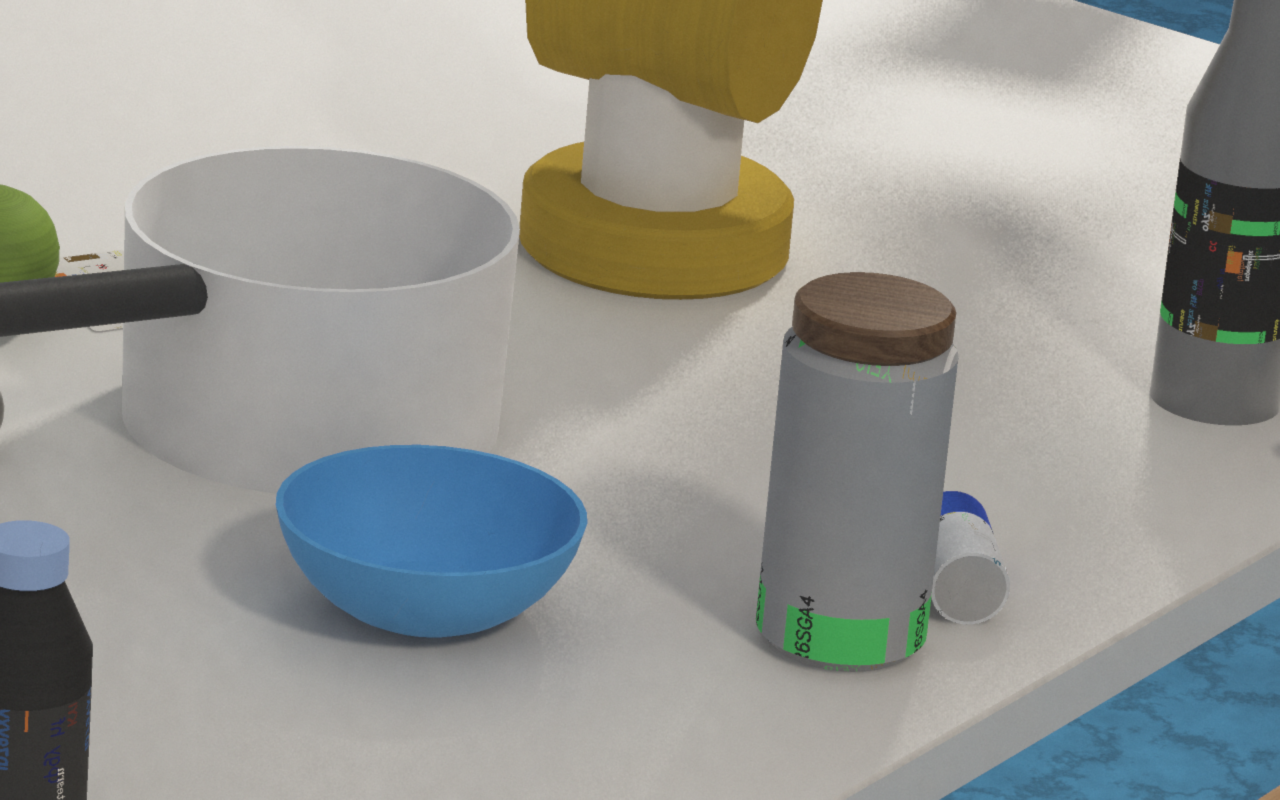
**Roughly how far is the pot seen at 296,350 from pixel 260,317 in the actual scene?**
0.02 metres

**So how far is the bowl seen at 429,535 from the battery seen at 967,563?**
0.22 metres

**Are the camera and the battery seen at 967,563 separated by more than 1 metre? Write 1 for yes and 0 for no.**
1

